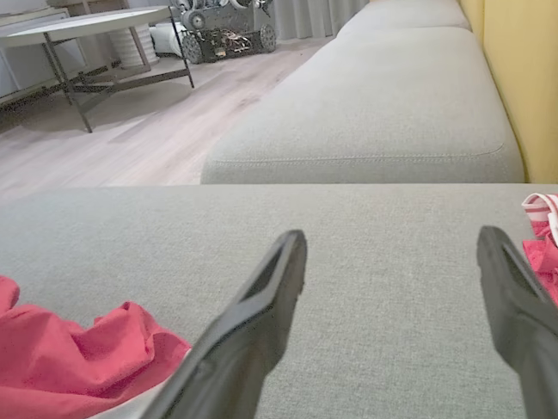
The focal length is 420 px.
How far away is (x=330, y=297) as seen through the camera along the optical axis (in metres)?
0.342

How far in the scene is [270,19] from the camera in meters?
3.534

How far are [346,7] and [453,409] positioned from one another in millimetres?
3925

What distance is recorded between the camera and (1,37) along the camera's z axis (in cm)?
226.9

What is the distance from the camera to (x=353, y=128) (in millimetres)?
736

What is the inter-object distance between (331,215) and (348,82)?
0.570 meters

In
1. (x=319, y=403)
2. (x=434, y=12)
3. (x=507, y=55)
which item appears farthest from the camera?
(x=434, y=12)

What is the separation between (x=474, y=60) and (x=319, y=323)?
3.208 ft

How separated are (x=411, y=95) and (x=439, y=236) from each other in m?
0.510

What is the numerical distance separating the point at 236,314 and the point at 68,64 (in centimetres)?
330.7

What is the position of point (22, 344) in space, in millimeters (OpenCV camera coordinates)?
(-169, 91, 330)

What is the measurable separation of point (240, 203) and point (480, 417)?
0.367m

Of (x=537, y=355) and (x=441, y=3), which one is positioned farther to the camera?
(x=441, y=3)

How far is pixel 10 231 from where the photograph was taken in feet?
1.967

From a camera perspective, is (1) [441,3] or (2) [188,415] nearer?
(2) [188,415]

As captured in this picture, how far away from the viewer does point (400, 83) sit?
882mm

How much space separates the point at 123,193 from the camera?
0.646 m

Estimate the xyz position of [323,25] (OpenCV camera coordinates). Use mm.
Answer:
(393, -1648, 3790)

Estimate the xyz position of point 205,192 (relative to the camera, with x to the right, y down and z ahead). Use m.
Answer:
(-0.092, -0.022, 0.590)

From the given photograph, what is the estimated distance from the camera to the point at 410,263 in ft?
1.158

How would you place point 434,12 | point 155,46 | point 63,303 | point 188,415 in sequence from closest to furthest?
point 188,415 < point 63,303 < point 434,12 < point 155,46

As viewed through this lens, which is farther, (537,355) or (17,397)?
(17,397)

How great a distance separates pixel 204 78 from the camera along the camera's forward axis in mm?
2991
